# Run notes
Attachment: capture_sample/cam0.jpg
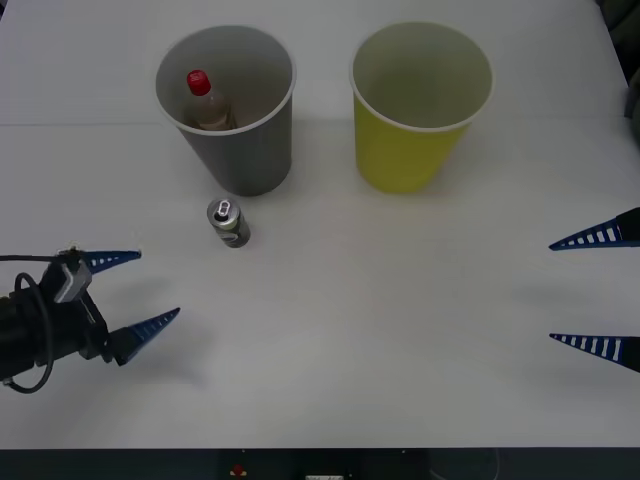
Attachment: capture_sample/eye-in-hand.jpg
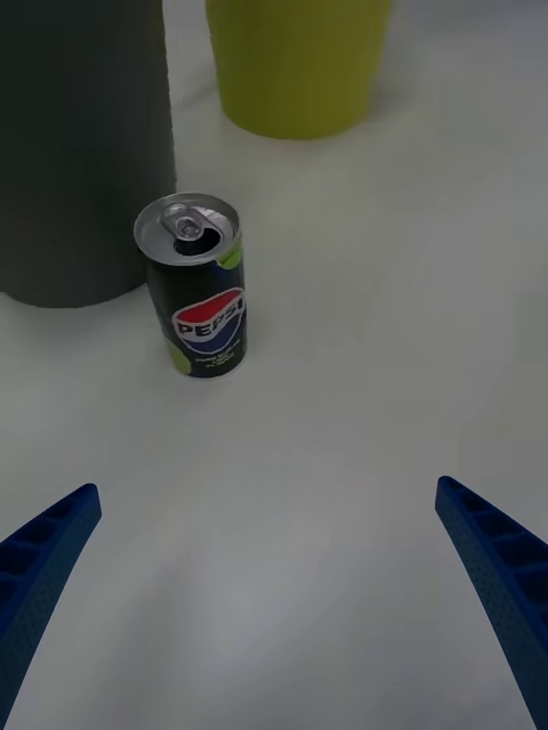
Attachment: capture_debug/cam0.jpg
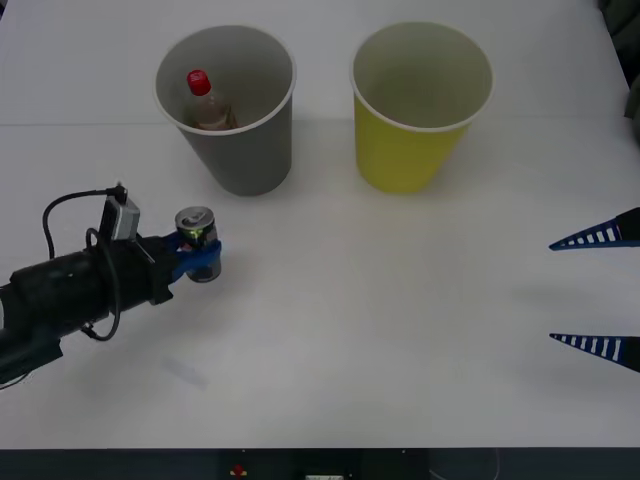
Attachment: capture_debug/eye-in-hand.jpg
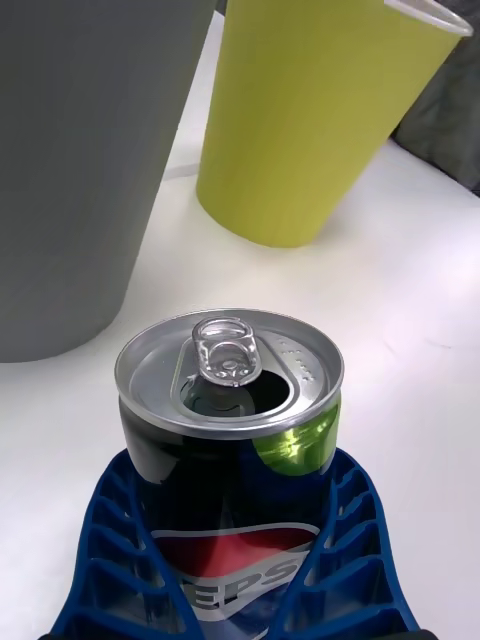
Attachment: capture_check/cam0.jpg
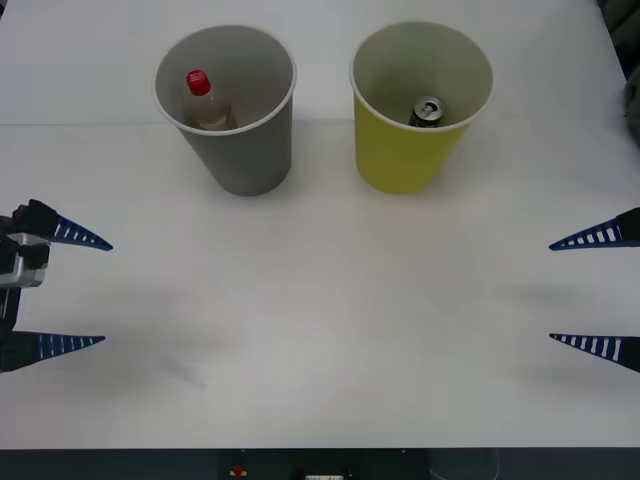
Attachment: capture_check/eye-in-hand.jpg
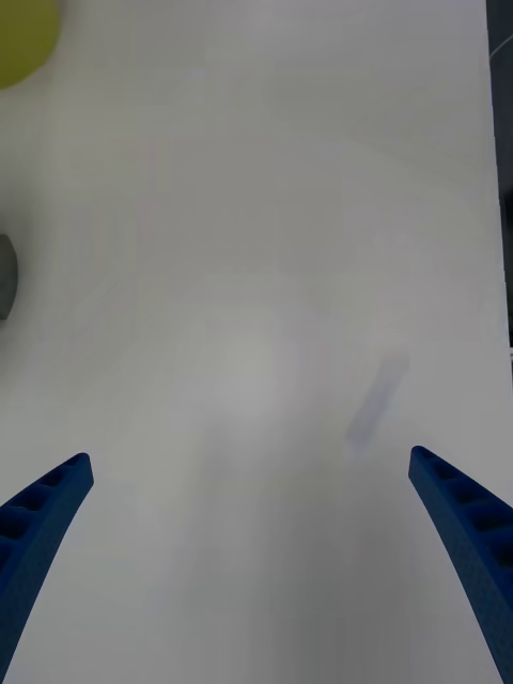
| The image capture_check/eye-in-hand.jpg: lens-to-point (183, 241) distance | 37 centimeters |
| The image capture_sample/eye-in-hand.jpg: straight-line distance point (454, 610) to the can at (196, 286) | 20 centimeters |
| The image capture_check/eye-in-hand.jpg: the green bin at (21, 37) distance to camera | 39 centimeters |
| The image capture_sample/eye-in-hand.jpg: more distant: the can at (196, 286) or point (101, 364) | point (101, 364) |
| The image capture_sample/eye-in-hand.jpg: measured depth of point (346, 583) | 22 centimeters |
